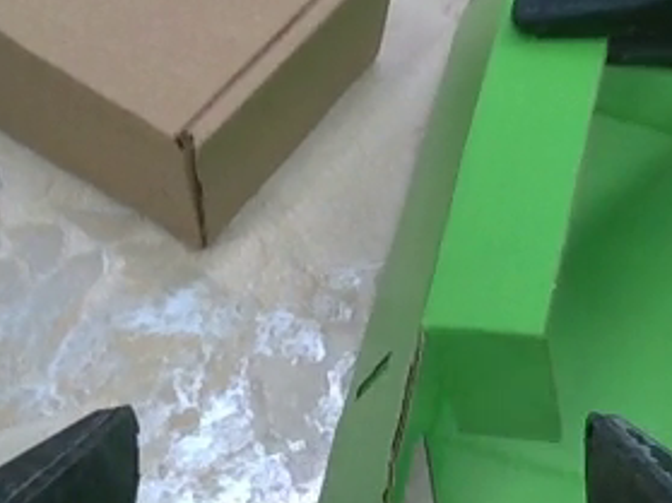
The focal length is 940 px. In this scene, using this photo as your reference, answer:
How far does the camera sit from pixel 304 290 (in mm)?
269

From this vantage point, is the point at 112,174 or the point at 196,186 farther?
the point at 112,174

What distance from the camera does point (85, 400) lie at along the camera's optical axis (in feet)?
0.818

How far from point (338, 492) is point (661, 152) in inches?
6.84

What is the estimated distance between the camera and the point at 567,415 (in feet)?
0.832

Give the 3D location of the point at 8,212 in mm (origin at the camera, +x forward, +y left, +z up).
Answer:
(275, 93, 11)

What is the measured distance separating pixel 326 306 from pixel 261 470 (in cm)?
5.0

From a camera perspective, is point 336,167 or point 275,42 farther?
point 336,167

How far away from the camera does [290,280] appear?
0.270m

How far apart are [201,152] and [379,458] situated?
3.75 inches

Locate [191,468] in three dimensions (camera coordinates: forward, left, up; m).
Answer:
(0.242, 0.037, -0.056)

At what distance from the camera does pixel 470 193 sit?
179 millimetres

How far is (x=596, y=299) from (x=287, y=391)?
0.308 feet

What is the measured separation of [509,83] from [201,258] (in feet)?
0.380

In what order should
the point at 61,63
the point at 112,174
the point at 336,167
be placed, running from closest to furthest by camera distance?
the point at 61,63, the point at 112,174, the point at 336,167

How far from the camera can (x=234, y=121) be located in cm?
23.8

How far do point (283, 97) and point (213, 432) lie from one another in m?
0.091

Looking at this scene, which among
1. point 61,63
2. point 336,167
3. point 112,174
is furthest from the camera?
point 336,167

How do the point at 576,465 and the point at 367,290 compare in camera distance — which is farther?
the point at 367,290

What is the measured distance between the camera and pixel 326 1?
0.254 m

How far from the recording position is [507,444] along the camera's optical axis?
0.248 meters

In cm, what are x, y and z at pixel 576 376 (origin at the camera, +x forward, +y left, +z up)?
(25.9, -6.8, -3.5)

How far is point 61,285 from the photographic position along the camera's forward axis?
26.5 centimetres
